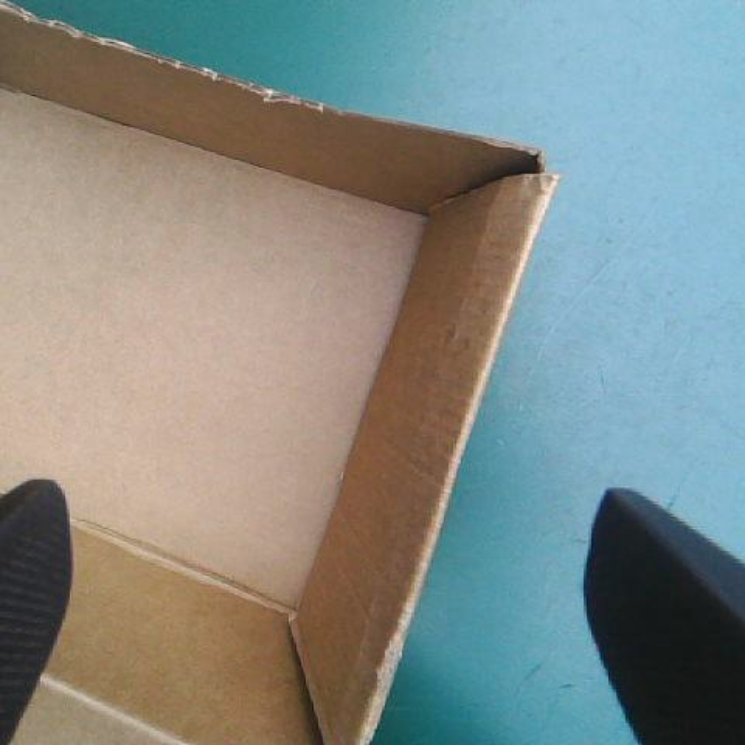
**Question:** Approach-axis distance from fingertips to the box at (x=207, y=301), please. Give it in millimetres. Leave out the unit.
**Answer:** 217

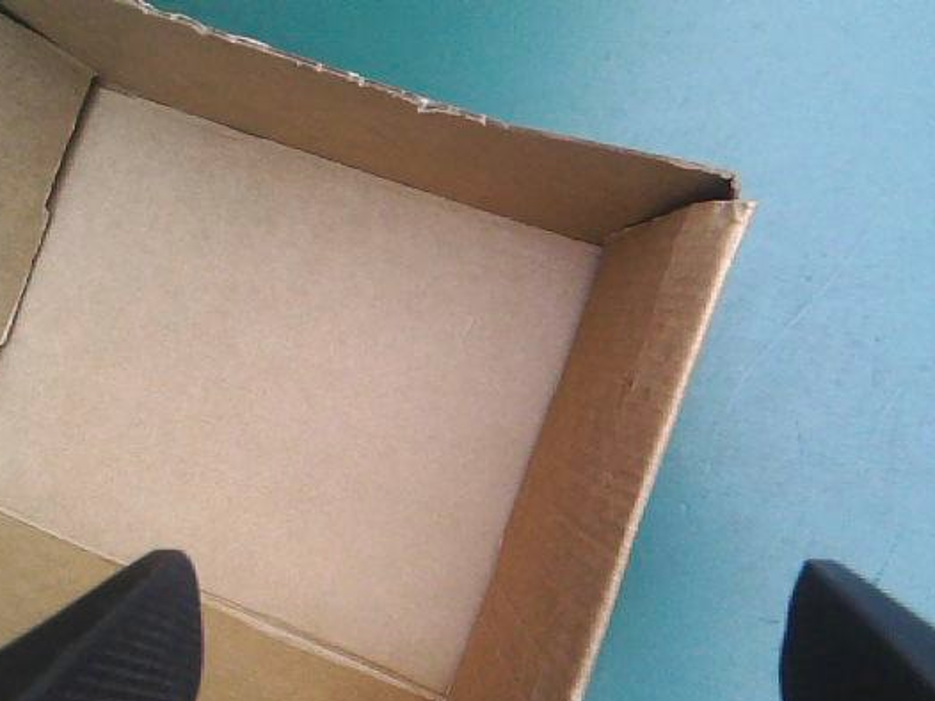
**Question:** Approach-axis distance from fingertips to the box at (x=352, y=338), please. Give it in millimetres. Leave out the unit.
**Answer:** 217

